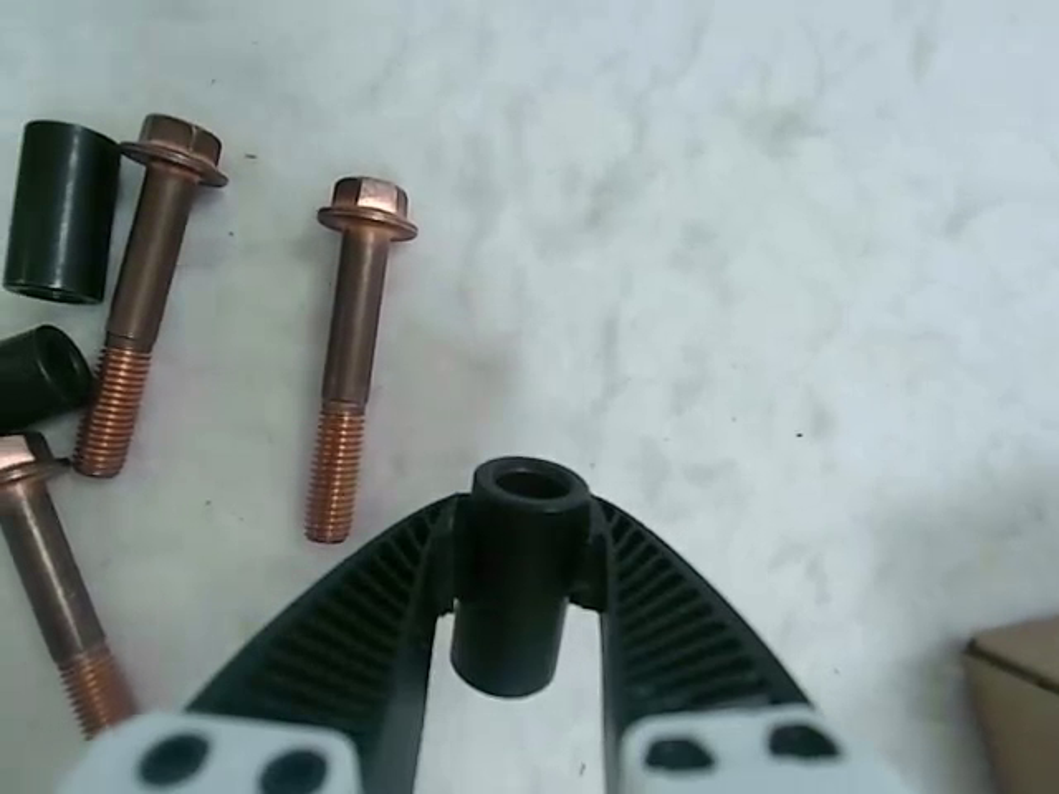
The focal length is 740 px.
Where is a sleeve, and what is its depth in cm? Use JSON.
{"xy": [518, 596], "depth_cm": 11.9}
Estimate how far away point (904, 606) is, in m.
0.16
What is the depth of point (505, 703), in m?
0.15
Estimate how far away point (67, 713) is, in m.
0.15
